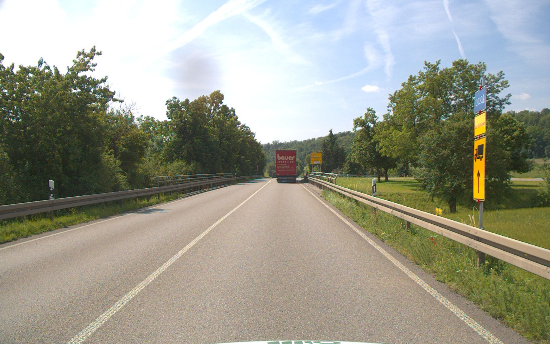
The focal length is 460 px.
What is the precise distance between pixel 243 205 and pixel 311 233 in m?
9.52

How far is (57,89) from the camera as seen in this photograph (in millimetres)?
18481

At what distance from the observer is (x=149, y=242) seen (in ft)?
33.1

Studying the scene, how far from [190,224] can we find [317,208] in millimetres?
6982

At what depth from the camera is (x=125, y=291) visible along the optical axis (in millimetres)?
5935

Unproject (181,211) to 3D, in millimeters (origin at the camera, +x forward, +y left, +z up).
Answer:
(18496, 3912, -1592)

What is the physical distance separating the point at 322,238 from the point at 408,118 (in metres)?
52.2

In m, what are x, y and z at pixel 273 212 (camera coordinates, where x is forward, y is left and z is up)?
(17.28, 0.22, -1.54)

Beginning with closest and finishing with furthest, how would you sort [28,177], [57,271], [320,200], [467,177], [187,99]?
[57,271] → [28,177] → [320,200] → [467,177] → [187,99]

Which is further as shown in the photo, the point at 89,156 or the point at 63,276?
the point at 89,156

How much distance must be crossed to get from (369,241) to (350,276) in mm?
3564

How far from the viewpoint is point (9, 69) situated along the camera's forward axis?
19.6m

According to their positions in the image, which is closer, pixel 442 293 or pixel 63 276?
pixel 442 293

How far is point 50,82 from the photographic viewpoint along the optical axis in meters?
19.1

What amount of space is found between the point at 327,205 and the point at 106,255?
1338 cm

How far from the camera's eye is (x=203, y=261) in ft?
25.5

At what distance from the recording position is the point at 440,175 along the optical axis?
34689 millimetres

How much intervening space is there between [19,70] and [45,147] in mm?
2933

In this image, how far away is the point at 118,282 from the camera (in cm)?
639

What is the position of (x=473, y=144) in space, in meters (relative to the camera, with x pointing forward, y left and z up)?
(34.82, -14.61, 1.78)

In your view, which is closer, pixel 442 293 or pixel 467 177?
pixel 442 293

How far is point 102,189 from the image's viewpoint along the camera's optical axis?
21.4 metres

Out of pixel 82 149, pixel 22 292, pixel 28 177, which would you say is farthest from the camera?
pixel 82 149
